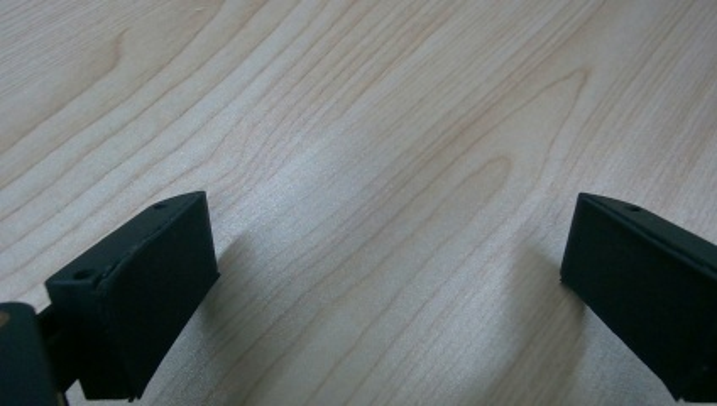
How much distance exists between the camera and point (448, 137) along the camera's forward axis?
0.114m

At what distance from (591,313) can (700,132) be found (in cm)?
7.4

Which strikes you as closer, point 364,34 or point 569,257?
point 569,257

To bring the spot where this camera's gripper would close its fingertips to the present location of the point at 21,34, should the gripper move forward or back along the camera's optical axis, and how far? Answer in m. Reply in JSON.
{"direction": "forward", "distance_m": 0.019}

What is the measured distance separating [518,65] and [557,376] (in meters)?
0.098

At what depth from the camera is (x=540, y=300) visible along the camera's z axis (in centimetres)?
9.4

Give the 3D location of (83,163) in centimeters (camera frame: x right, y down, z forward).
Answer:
(-8.3, -1.2, 11.0)

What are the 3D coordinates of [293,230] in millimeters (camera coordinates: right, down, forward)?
(-18, 8, 101)

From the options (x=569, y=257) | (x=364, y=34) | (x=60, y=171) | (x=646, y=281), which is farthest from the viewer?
(x=364, y=34)

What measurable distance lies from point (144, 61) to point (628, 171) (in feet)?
0.529

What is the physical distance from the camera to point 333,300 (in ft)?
0.307

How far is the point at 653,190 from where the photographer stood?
10.7 cm

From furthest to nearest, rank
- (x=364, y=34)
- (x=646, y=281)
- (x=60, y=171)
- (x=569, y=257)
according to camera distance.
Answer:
(x=364, y=34), (x=60, y=171), (x=569, y=257), (x=646, y=281)

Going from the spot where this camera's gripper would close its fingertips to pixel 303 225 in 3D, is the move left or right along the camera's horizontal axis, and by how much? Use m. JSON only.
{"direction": "left", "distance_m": 0.025}

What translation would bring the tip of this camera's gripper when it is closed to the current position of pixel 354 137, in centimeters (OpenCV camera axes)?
(-1.1, -2.8, 0.0)

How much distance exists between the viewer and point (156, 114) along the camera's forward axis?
0.386 feet

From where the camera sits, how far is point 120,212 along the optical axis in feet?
0.338

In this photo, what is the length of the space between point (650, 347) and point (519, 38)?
108 millimetres

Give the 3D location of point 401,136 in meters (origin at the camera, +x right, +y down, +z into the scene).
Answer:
(0.013, -0.021, 0.114)

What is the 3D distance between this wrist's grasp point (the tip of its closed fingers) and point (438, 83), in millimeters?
51

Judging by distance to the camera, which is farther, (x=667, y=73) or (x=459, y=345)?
(x=667, y=73)

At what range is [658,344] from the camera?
0.213 feet

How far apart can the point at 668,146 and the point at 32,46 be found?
0.216 metres

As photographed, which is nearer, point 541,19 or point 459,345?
point 459,345

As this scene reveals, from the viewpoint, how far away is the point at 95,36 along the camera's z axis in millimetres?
132

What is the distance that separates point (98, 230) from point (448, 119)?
0.108m

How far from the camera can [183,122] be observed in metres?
0.116
